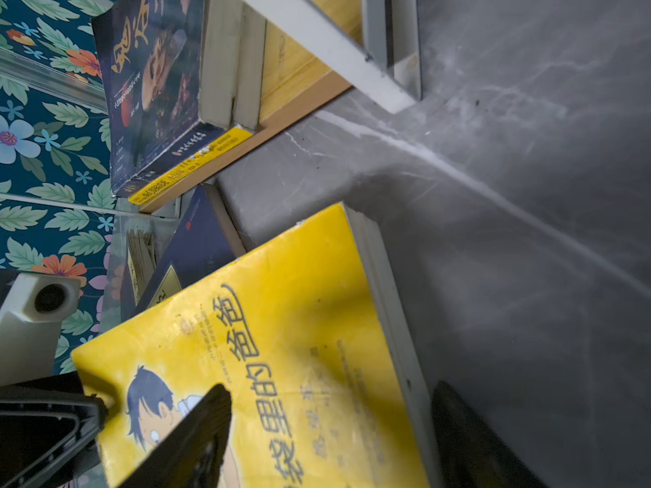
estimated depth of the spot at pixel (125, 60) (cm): 22.4
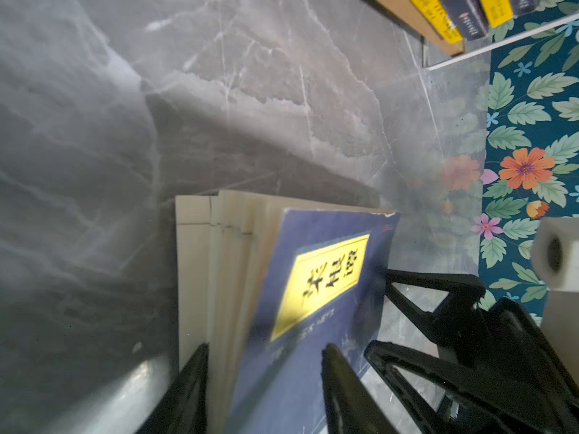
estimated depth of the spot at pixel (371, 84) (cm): 21.0
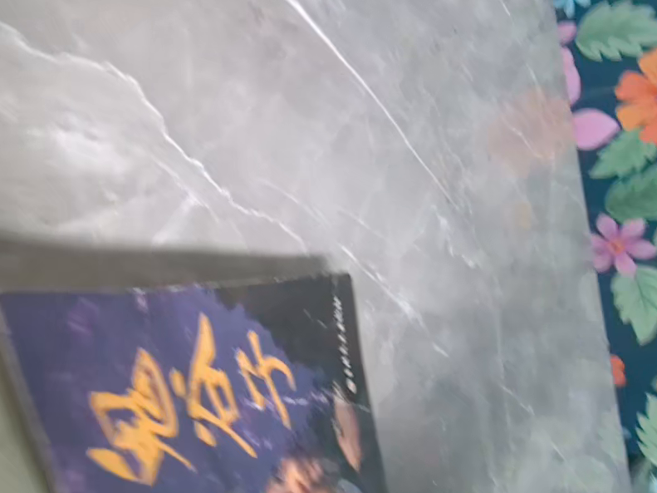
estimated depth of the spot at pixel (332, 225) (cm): 31.2
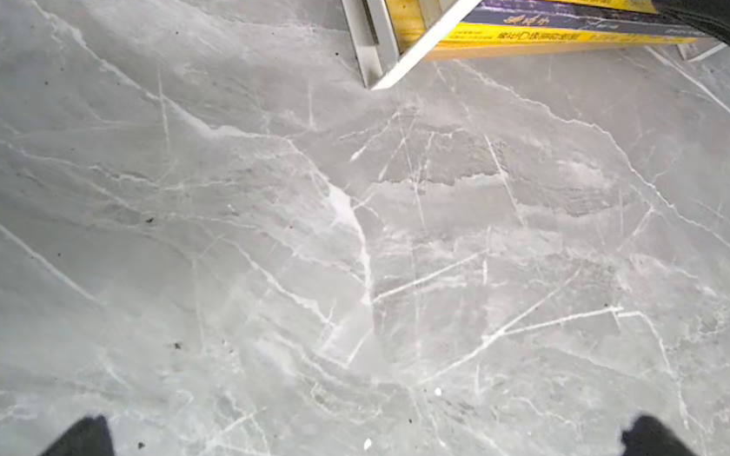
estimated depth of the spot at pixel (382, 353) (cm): 26.4
